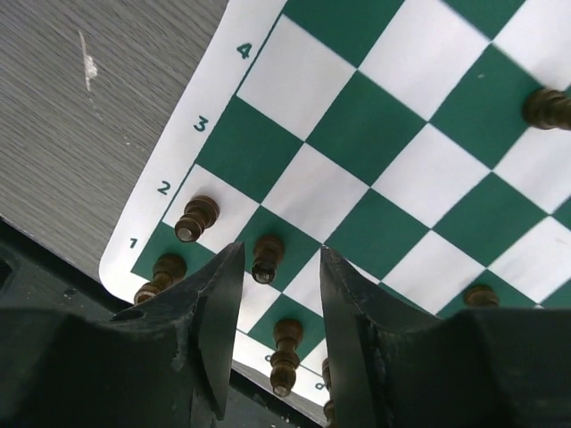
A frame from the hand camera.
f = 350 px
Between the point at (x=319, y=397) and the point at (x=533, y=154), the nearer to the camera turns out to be the point at (x=533, y=154).
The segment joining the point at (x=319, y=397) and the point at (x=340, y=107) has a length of 6.8 in.
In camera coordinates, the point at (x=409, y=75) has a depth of 5.5 in.
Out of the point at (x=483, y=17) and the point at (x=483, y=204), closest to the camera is the point at (x=483, y=17).
